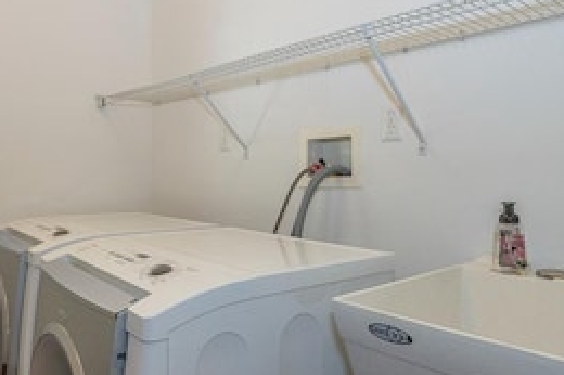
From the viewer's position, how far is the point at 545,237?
125 cm

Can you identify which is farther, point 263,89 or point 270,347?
point 263,89

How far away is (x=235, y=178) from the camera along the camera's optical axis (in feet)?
6.64

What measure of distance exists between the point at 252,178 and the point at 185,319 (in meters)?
1.15

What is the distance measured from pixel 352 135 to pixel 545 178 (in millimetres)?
547

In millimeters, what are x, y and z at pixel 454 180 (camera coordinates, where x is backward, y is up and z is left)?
(-1388, 21, -438)

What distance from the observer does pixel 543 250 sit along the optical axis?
1.25m

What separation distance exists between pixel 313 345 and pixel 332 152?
75 centimetres

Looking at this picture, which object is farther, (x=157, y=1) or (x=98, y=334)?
(x=157, y=1)

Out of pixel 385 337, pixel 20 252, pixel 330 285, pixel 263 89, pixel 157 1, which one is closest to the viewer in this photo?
pixel 385 337

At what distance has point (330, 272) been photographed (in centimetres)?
111

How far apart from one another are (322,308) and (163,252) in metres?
0.42

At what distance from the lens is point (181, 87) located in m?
2.18

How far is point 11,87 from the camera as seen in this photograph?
6.44 ft

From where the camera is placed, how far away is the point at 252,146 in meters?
1.94

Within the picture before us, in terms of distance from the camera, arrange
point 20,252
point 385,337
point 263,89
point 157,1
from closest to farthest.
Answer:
point 385,337
point 20,252
point 263,89
point 157,1

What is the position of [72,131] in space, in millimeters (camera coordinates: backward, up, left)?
(-2181, 276, 1041)

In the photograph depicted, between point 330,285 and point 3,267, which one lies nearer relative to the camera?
point 330,285

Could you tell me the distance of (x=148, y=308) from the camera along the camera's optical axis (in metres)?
0.80

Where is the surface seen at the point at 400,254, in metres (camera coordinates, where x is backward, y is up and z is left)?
(-1.50, -0.19, -0.32)

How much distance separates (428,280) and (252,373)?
45 cm

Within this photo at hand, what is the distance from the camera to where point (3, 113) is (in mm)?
1938

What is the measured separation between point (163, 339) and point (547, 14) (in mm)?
1140
